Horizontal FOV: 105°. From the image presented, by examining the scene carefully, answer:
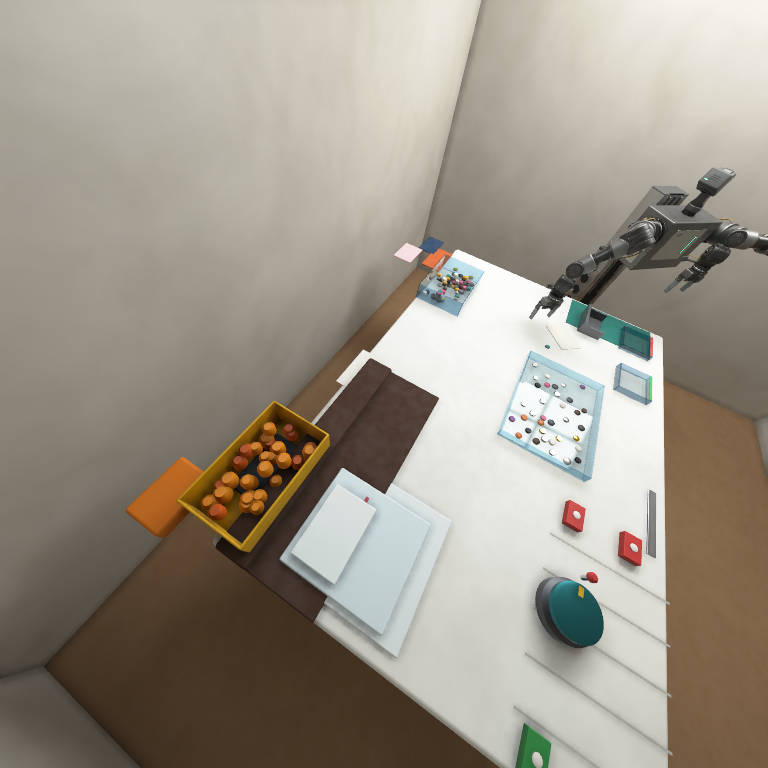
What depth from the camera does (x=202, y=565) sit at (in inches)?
56.70

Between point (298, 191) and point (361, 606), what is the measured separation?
4.752 feet

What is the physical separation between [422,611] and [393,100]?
2.080 m

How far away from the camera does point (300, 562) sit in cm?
87.6

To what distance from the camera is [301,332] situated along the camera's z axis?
1682 mm

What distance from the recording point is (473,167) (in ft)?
7.187

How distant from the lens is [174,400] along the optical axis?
3.669 feet

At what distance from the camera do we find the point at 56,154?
22.49 inches

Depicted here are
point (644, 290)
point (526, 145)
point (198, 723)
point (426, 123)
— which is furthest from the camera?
point (644, 290)

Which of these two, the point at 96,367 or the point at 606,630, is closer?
the point at 96,367

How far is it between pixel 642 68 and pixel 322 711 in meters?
3.411

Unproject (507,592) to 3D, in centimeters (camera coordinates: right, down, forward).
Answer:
(38.6, 65.1, 91.8)

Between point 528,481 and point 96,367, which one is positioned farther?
point 528,481

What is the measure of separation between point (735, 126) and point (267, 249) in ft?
7.938

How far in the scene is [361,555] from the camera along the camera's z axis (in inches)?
35.63

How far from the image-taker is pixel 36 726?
0.982 meters

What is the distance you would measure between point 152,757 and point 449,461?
5.151 feet

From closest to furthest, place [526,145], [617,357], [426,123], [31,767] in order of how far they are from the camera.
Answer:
[31,767] → [617,357] → [426,123] → [526,145]

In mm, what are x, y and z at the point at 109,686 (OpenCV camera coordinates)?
(-1107, 1220, 1185)

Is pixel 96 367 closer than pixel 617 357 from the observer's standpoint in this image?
Yes

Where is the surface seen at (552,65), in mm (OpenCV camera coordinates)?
(957, -1809, 1669)

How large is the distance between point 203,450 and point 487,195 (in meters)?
2.583

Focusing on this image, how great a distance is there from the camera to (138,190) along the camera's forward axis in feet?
2.330
